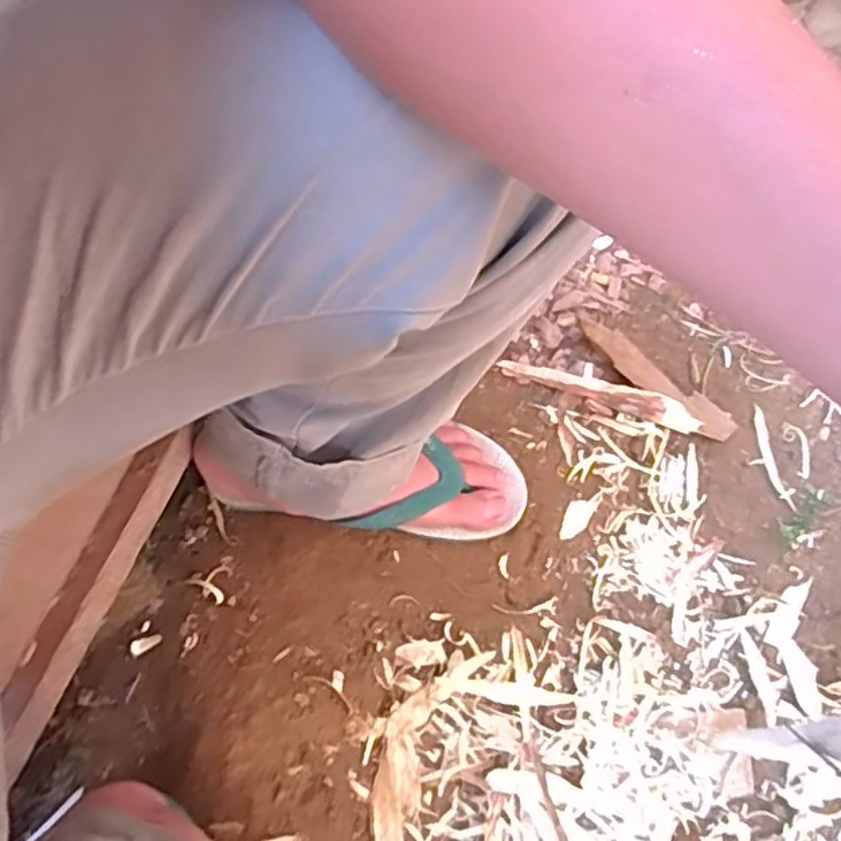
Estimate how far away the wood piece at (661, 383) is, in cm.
69.2
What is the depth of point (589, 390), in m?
0.70
